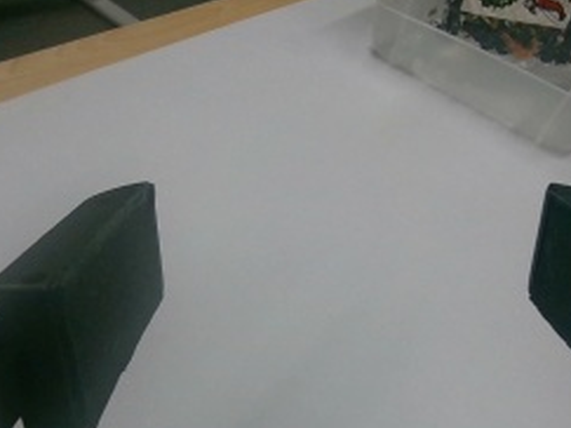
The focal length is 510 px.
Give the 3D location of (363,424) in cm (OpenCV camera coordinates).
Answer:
(3.7, 9.9, 23.5)

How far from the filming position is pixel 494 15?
437 mm

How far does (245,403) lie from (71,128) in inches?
8.80

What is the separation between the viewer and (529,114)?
41.2 centimetres

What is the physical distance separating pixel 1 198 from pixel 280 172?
0.168 m

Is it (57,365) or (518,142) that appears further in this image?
(518,142)

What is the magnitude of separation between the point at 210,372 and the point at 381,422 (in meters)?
0.085

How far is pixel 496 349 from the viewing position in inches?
10.82

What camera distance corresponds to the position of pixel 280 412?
0.767 ft

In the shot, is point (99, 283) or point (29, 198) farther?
point (29, 198)

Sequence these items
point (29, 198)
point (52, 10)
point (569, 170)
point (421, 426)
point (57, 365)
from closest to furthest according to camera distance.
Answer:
1. point (57, 365)
2. point (421, 426)
3. point (29, 198)
4. point (569, 170)
5. point (52, 10)

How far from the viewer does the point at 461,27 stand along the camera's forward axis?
0.447m

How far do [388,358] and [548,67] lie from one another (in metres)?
0.343

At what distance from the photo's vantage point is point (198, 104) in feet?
1.283

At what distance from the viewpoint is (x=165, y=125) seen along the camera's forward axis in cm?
36.8

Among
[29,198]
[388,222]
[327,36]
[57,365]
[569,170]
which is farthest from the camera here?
[327,36]

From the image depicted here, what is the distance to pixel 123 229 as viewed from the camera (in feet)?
0.285

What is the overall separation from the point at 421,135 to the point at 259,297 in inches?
8.31

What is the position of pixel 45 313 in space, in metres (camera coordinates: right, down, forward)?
(-0.032, 0.013, 0.069)

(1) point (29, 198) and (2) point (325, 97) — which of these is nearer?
(1) point (29, 198)

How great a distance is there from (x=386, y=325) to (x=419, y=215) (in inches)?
3.81

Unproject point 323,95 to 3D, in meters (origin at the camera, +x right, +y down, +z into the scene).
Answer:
(0.032, -0.099, 0.427)

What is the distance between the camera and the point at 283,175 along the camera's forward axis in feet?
1.148
